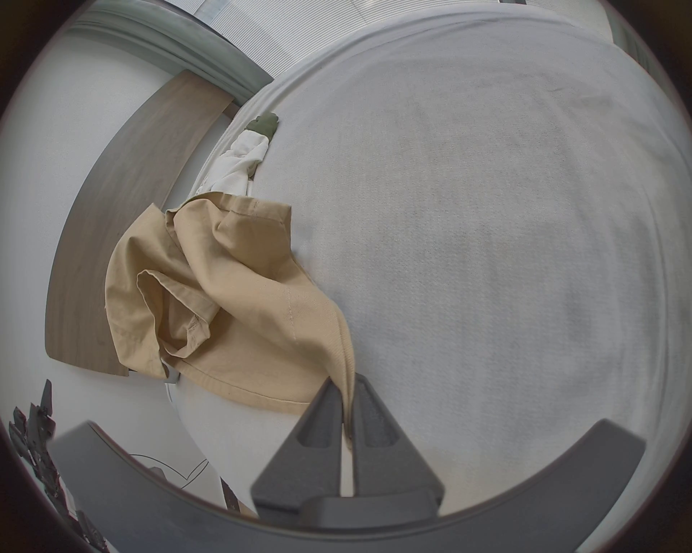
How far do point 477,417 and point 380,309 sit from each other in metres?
0.07

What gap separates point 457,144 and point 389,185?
58mm

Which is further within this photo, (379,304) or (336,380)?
(379,304)

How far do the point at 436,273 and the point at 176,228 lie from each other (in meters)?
0.20

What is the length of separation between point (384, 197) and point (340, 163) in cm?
6.6

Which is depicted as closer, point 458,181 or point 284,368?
point 458,181

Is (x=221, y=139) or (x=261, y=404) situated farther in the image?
(x=221, y=139)

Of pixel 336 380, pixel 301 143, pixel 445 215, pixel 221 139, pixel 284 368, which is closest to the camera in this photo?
pixel 336 380

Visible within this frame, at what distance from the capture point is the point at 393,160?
12.4cm

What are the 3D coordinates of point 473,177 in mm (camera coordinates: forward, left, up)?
(91, -77, 60)

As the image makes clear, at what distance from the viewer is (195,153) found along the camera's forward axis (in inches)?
25.78

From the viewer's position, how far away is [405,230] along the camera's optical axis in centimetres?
10.8

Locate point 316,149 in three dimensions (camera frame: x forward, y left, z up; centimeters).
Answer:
(18.0, 3.1, 13.9)

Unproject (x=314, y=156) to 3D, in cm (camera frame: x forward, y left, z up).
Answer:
(17.8, 3.3, 12.8)

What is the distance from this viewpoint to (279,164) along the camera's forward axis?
215 mm

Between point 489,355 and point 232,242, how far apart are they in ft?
0.52

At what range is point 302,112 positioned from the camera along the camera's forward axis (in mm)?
236

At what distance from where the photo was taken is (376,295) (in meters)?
0.11

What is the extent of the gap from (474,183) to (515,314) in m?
0.08

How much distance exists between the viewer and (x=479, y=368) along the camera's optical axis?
7.0 cm

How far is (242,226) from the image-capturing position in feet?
0.35

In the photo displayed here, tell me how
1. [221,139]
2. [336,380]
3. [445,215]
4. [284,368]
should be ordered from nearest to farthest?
[336,380] < [445,215] < [284,368] < [221,139]

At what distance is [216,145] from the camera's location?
2.115 ft
